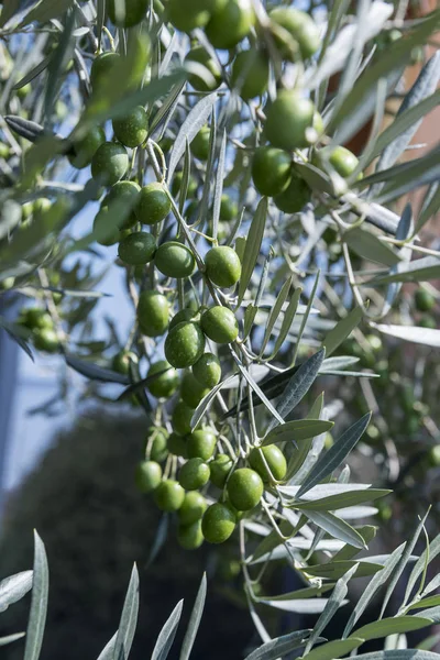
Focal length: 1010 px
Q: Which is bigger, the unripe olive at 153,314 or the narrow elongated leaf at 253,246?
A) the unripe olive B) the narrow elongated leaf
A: B) the narrow elongated leaf
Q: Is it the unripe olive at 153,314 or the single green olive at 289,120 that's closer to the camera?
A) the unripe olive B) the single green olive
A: B) the single green olive
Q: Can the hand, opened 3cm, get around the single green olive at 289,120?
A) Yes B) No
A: A) Yes
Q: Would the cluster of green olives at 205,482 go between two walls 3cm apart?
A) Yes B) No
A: B) No
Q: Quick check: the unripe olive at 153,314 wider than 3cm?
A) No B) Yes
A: A) No
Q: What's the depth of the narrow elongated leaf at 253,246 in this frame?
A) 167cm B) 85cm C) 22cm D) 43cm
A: D) 43cm
